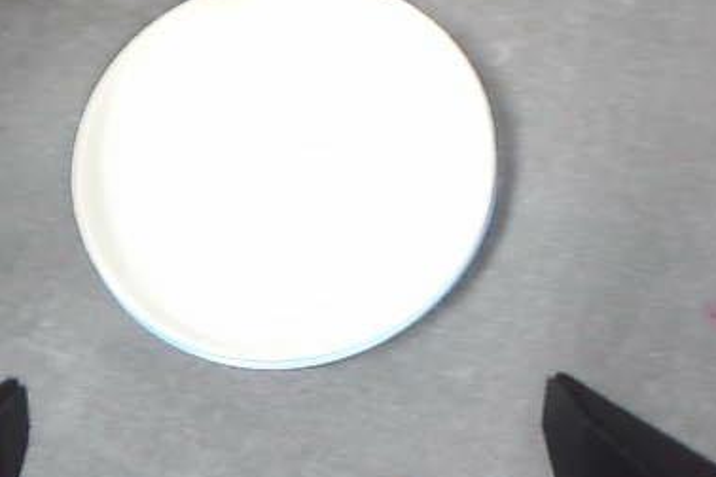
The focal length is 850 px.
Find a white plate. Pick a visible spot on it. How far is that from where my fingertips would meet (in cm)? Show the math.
Where the fingertips would meet: at (292, 404), depth ≈ 12.3 cm
White plate: at (285, 144), depth ≈ 44.9 cm
Ahead = object depth − fingertip depth = 44.9 − 12.3 = 32.6 cm
Right of the fingertips ≈ -0.1 cm
Down from the fingertips ≈ -5.9 cm
Distance = √(ahead² + right² + down²) = √(32.6² + (-0.1)² + (-5.9)²) = 33.1 cm
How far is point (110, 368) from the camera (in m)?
0.41
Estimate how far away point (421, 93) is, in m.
0.44
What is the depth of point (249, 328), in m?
0.40
